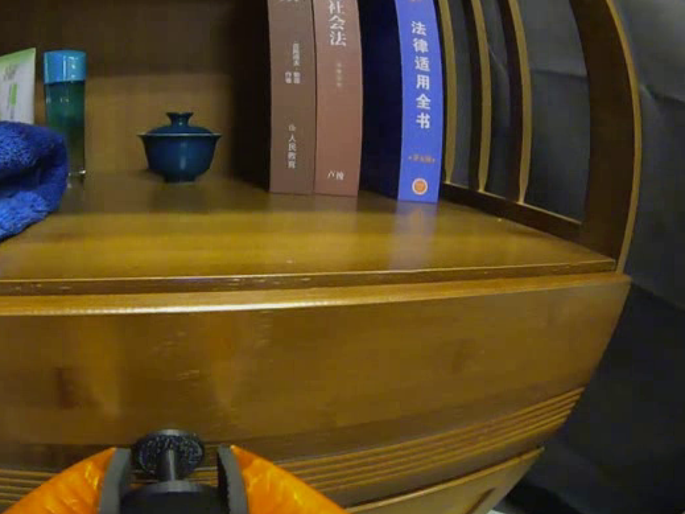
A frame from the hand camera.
Which of the small box at pixel [15, 86] and the dark round knob at pixel [168, 455] is at the greater distance from the camera? Format: JSON
Answer: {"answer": "small box"}
Determine whether the blue lidded cup at pixel [180, 148] is located at a distance greater than 60 centimeters from the camera. Format: JSON
Answer: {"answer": false}
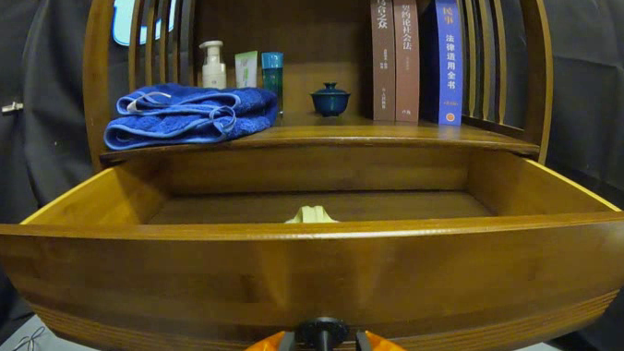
Which of the dark round knob at pixel [321, 334] and the folded blue towel at pixel [190, 115] is at the greater distance from the camera? Format: JSON
Answer: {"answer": "folded blue towel"}
Determine whether the spot at [319, 46] is located at a distance greater than 80 centimeters from the camera. Format: JSON
Answer: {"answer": false}
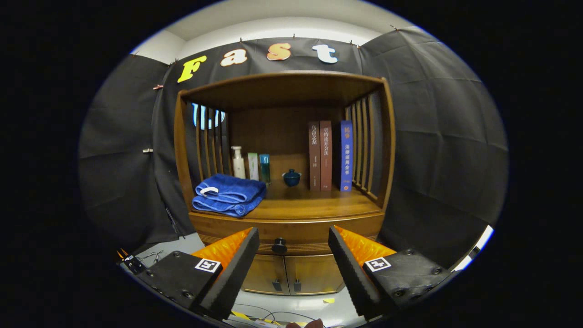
Which of the wooden cabinet at pixel [282, 218] and the countertop at pixel [314, 205] is at the greater distance from the camera? Format: JSON
Answer: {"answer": "countertop"}
Determine whether the small dark blue lidded pot at pixel [291, 177] is located at a distance greater than 120 centimeters from the camera. Format: JSON
Answer: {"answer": false}
